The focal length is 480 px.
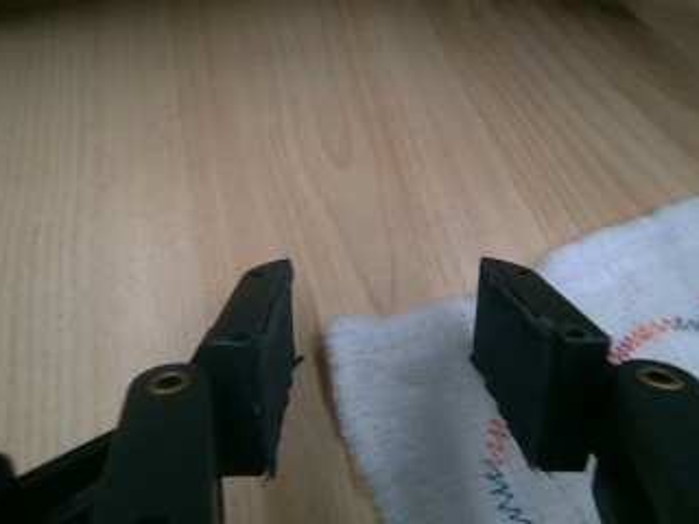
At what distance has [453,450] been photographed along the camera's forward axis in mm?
101

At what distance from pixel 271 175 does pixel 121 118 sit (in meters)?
0.05

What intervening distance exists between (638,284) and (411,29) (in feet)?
0.37

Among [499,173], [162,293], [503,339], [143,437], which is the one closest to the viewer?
[143,437]

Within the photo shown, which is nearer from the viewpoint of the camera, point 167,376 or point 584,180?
point 167,376

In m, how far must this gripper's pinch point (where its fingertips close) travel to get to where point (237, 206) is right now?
0.05

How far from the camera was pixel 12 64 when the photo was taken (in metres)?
0.15

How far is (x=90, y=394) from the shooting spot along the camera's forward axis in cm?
10.1

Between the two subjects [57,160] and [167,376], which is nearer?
[167,376]

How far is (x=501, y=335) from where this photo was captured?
82mm

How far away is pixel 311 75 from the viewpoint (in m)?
0.15

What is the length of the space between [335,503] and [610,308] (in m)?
0.08

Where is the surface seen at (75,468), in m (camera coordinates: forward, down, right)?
(0.059, 0.026, -0.034)

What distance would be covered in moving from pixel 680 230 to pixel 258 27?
14.8 centimetres

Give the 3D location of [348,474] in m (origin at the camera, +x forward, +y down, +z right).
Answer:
(0.098, 0.044, 0.000)

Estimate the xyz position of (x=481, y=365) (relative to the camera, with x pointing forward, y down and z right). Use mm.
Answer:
(104, 23, 29)

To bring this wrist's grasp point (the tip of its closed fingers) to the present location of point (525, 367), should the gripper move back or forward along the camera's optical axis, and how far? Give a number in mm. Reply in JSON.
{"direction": "back", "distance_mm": 38}

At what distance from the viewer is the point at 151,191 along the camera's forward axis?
0.13m

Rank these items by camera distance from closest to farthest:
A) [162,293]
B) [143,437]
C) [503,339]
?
[143,437] → [503,339] → [162,293]

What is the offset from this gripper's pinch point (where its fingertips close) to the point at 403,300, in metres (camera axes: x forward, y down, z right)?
(0.005, 0.003, 0.005)

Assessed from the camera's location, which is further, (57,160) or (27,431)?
(57,160)

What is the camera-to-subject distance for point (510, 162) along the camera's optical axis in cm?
14.3

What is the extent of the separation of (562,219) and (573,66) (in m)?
0.07

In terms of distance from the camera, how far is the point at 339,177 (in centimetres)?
13.5

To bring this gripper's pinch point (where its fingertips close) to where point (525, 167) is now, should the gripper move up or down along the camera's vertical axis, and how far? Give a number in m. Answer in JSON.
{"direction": "up", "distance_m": 0.035}

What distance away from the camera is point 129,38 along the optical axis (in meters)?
0.16

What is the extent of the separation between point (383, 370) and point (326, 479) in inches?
1.03
